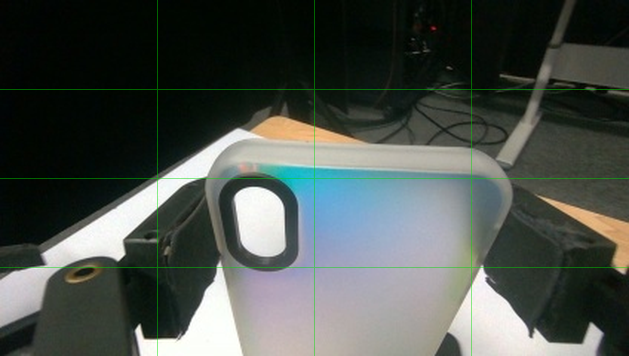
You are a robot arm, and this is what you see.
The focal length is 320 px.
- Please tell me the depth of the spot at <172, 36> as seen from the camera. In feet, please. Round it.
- about 4 ft
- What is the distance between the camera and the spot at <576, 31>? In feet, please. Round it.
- about 4 ft
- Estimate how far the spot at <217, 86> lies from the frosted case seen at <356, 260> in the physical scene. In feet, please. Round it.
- about 4 ft
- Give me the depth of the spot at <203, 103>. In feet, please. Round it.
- about 4 ft
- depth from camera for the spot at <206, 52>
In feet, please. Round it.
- about 4 ft
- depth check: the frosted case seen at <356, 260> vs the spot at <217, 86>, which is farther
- the spot at <217, 86>
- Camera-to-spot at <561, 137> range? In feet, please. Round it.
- about 5 ft
